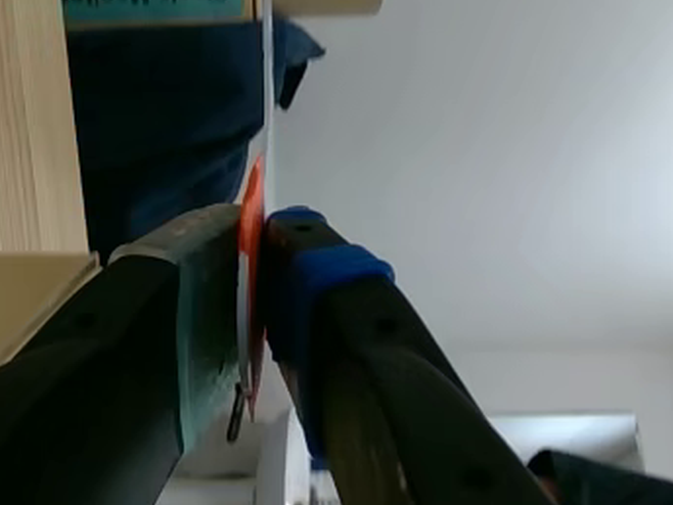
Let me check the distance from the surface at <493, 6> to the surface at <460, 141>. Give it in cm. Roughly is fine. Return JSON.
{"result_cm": 38}
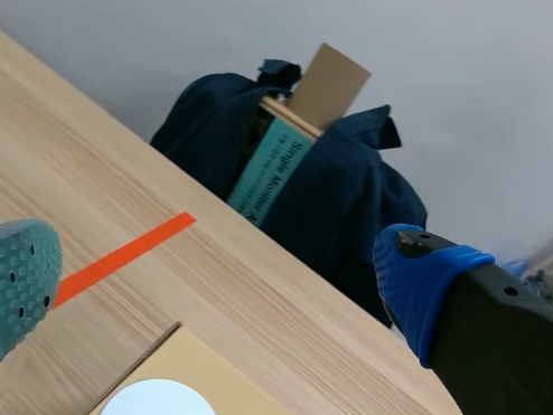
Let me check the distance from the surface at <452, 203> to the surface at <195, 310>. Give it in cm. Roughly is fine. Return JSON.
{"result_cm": 130}
